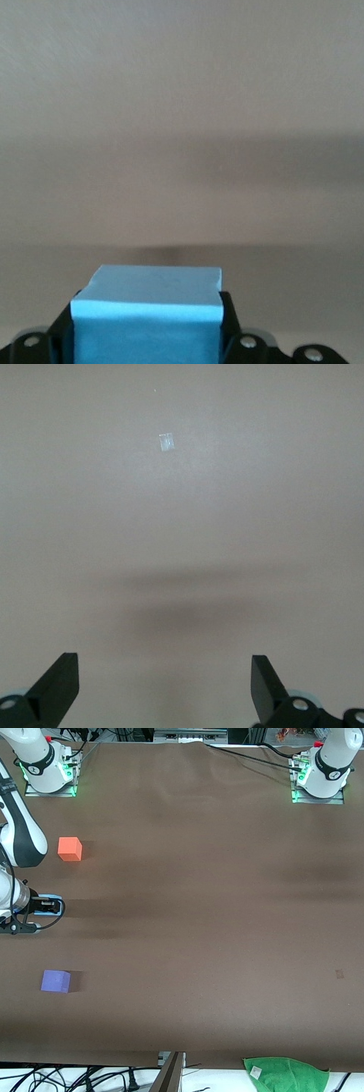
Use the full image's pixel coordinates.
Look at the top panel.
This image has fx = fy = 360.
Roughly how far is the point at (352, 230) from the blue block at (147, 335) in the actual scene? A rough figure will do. 6 in
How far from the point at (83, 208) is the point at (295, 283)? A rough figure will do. 6 in
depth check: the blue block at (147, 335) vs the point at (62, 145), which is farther the point at (62, 145)
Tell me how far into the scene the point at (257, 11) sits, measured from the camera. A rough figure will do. 8 in
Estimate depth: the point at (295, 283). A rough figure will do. 9 in
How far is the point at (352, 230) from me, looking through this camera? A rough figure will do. 9 in
